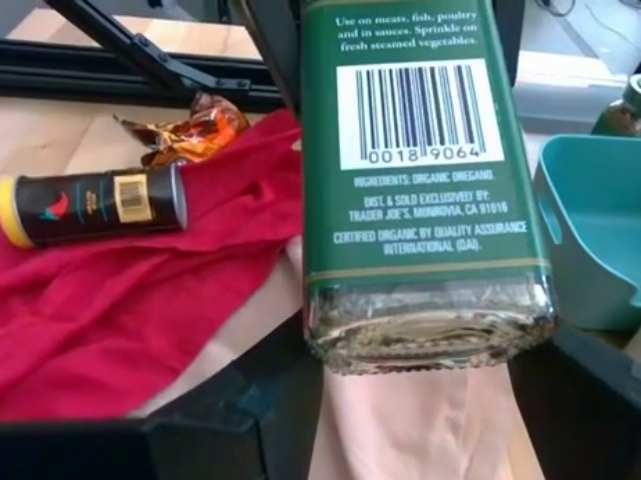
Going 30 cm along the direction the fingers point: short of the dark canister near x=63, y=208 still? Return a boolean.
false
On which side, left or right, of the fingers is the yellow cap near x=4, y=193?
left
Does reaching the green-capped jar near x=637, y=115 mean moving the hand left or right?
right
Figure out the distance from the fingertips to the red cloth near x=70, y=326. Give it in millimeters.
244 mm
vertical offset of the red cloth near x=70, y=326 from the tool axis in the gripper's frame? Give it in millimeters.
78 mm down
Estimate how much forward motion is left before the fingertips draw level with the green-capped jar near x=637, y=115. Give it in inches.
10.8 in
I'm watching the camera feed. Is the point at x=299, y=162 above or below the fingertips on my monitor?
above
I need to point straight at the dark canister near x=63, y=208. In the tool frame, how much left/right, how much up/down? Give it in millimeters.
209 mm to the left; 21 mm down
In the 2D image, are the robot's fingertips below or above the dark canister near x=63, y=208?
below
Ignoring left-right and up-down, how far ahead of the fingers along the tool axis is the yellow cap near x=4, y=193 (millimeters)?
182 mm
